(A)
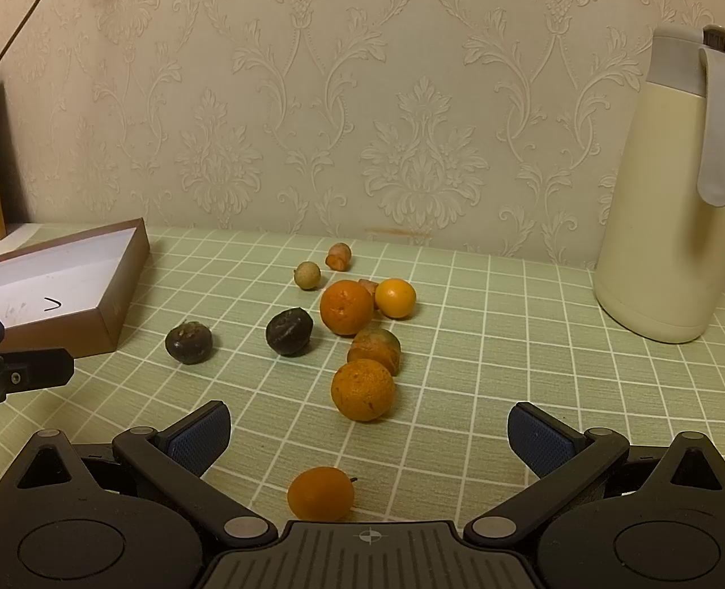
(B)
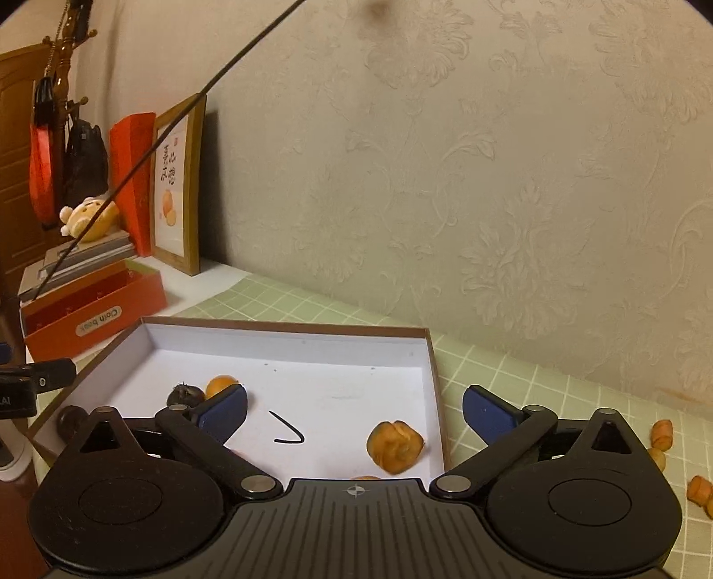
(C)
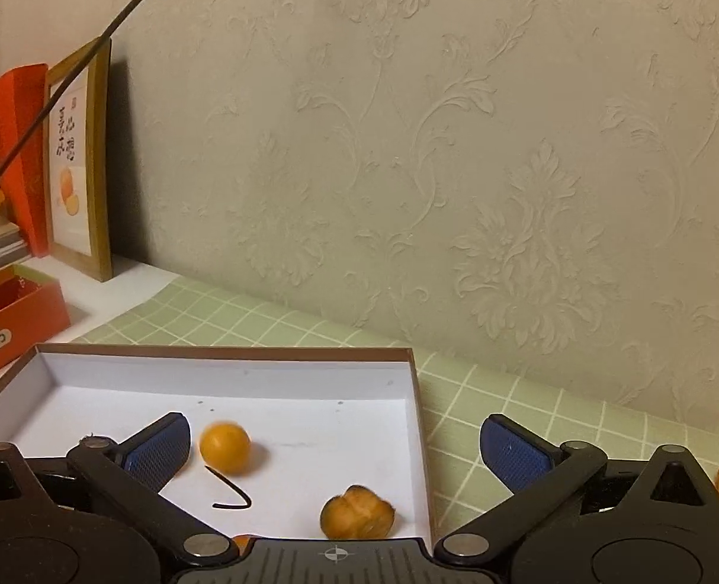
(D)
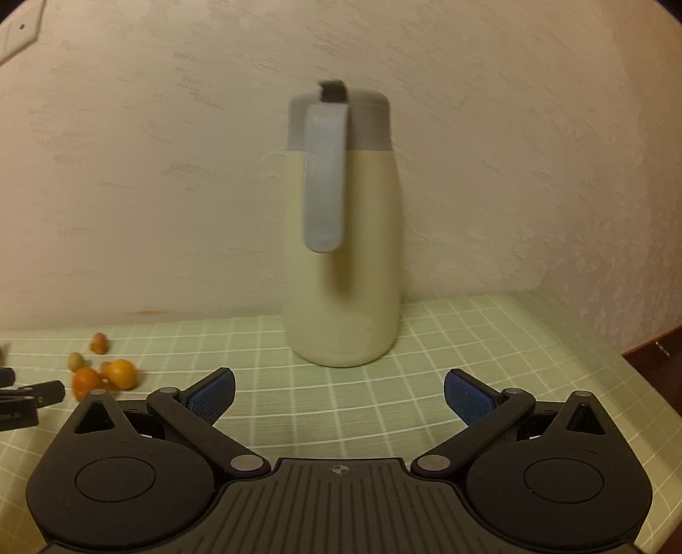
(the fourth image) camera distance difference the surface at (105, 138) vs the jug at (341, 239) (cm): 8.1
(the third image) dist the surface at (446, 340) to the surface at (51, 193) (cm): 68.6
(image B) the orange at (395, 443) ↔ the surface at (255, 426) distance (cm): 12.1
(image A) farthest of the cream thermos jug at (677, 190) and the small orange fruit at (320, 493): cream thermos jug
